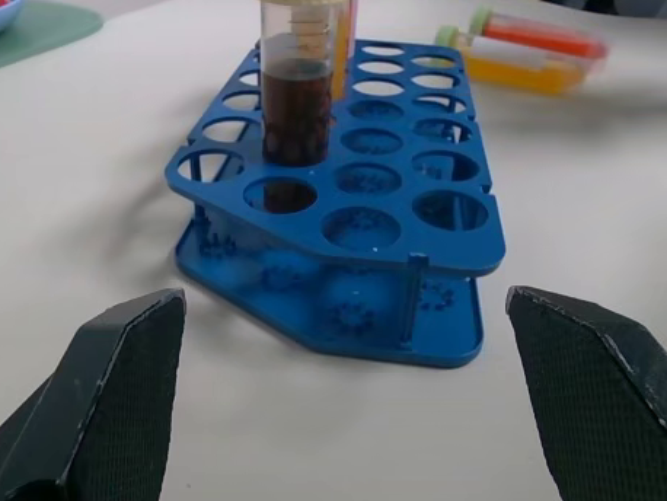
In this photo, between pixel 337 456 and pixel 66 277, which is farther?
pixel 66 277

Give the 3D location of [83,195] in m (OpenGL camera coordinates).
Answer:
(-0.127, 0.028, -0.283)

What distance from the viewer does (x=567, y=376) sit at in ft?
0.275

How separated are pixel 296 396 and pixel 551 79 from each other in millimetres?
351

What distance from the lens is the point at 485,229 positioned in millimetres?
200

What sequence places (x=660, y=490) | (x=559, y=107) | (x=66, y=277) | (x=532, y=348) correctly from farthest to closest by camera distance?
(x=559, y=107), (x=66, y=277), (x=532, y=348), (x=660, y=490)

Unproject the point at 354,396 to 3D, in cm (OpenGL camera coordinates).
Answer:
(0.7, -5.0, -19.6)

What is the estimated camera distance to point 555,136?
38.4 centimetres

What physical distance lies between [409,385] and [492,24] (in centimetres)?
35.4

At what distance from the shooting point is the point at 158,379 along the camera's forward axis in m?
0.087

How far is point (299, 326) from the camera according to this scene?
21.3 centimetres

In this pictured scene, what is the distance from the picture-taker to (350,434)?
183 mm

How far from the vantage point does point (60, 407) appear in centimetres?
6.3

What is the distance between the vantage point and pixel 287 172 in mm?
226

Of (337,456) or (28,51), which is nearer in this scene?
(337,456)

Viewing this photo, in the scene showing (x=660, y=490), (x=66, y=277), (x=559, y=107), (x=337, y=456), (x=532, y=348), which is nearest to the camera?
(x=660, y=490)

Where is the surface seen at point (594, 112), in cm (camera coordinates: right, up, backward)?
(18.7, 9.9, -42.4)

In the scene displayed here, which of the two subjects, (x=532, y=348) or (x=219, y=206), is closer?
(x=532, y=348)

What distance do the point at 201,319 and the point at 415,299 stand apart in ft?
0.274

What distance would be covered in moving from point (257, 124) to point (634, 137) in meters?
0.267

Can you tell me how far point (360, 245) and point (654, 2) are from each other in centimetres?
81.8

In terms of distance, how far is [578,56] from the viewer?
43.9 centimetres

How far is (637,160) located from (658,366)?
33.4cm
